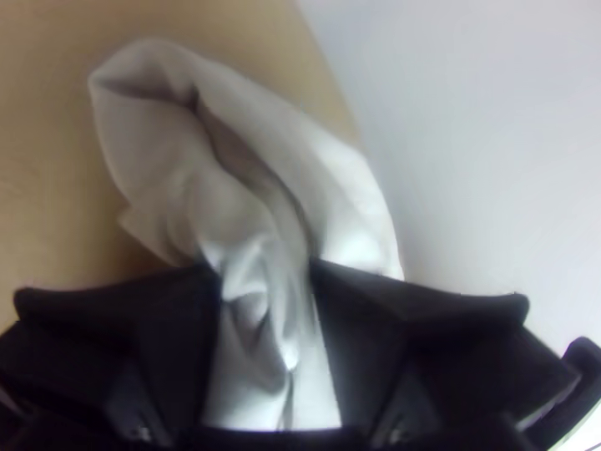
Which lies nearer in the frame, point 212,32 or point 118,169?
point 118,169

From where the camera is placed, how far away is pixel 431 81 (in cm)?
49.7

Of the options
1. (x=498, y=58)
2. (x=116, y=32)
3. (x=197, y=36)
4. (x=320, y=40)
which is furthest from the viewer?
(x=320, y=40)

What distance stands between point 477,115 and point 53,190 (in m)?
0.62

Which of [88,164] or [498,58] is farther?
[498,58]

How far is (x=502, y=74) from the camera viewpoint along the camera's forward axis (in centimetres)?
40.6

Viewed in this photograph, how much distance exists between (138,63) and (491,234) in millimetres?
591

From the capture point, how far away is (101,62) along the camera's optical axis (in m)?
0.13

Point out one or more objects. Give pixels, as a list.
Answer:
- t-shirt (179, 170)

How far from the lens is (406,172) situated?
0.56 metres

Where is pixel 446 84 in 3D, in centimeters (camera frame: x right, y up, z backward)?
(30.8, 27.4, -48.0)

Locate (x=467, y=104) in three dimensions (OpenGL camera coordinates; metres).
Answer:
(0.339, 0.226, -0.464)

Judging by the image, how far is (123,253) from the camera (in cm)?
13.3

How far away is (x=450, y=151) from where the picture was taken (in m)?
0.50

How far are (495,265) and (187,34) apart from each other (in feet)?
2.02

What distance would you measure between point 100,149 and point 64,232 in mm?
51

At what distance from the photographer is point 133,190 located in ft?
0.42

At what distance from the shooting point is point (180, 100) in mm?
140
